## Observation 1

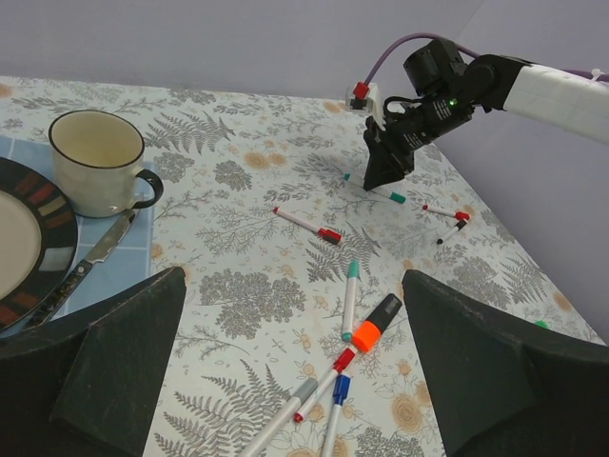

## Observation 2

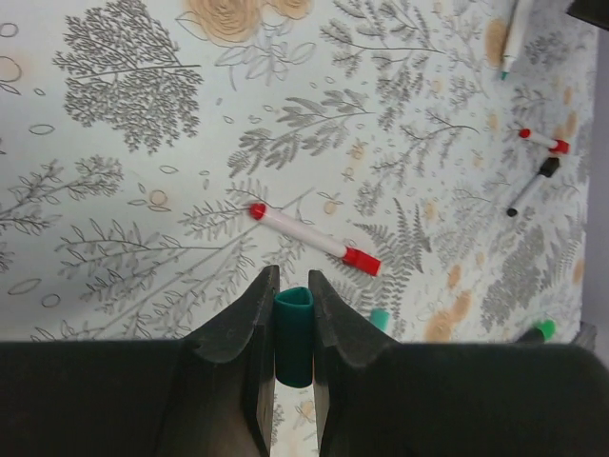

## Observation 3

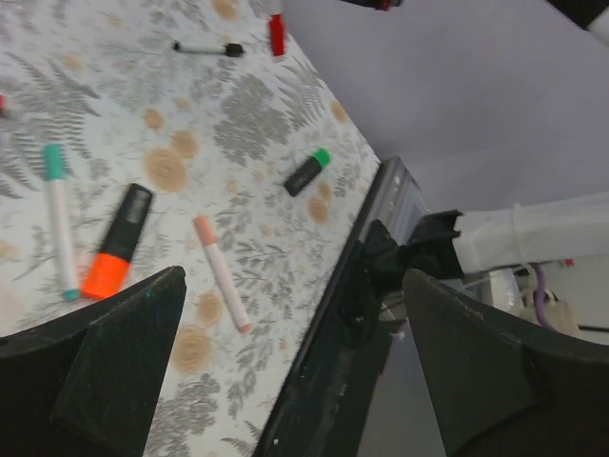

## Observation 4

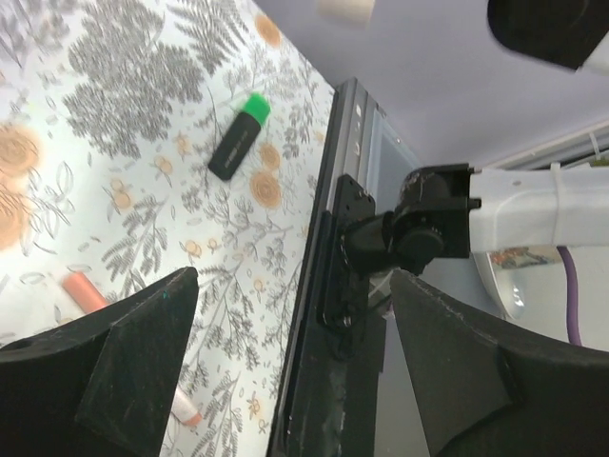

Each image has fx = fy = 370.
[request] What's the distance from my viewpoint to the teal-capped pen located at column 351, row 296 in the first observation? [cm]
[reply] Roughly 49.2cm
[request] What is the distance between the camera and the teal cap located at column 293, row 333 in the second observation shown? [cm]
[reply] Roughly 11.3cm
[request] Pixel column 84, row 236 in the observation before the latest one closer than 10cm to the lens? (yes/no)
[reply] No
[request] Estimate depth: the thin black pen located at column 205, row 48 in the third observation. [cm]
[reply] Roughly 45.0cm
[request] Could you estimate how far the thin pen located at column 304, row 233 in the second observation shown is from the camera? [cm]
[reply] Roughly 22.4cm
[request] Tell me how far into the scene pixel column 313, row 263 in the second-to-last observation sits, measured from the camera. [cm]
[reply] Roughly 47.8cm
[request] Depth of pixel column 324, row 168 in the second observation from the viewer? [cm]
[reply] Roughly 23.1cm
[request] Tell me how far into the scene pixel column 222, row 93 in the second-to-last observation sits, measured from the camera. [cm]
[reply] Roughly 45.2cm
